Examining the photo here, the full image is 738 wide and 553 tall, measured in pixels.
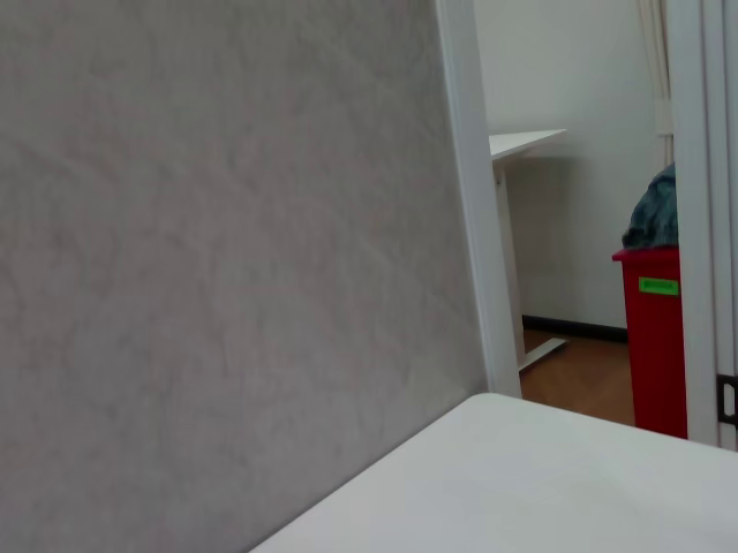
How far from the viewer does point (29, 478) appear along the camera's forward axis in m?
0.537

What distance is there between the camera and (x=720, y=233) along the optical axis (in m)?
1.473

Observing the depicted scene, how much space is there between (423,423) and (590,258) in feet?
7.021

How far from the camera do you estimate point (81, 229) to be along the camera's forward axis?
54.9cm

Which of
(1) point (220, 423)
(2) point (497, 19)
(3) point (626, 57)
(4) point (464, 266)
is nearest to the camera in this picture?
(1) point (220, 423)

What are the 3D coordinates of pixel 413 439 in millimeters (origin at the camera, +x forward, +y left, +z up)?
(825, -61, -188)

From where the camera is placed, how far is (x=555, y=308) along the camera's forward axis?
2.984 m

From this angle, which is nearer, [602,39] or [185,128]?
[185,128]

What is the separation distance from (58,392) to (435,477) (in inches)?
15.26

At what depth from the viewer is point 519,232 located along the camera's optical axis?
297.4cm

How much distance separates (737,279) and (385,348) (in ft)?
3.432

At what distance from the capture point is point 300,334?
70.5cm

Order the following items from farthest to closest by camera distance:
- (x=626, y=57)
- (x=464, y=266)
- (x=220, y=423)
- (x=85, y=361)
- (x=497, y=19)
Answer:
(x=497, y=19)
(x=626, y=57)
(x=464, y=266)
(x=220, y=423)
(x=85, y=361)

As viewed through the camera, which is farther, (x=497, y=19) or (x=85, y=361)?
(x=497, y=19)

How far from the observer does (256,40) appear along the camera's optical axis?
64.6cm

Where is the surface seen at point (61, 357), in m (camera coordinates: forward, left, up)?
(0.547, 0.231, -0.060)

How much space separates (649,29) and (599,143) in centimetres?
49.4

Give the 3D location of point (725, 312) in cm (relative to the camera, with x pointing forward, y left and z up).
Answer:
(153.4, -78.8, -7.2)

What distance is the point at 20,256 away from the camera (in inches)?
20.51

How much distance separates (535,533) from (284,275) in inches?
13.01

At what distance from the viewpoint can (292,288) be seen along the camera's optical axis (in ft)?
2.276

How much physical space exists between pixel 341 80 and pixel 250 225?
0.186 metres

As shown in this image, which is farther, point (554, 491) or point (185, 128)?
point (554, 491)
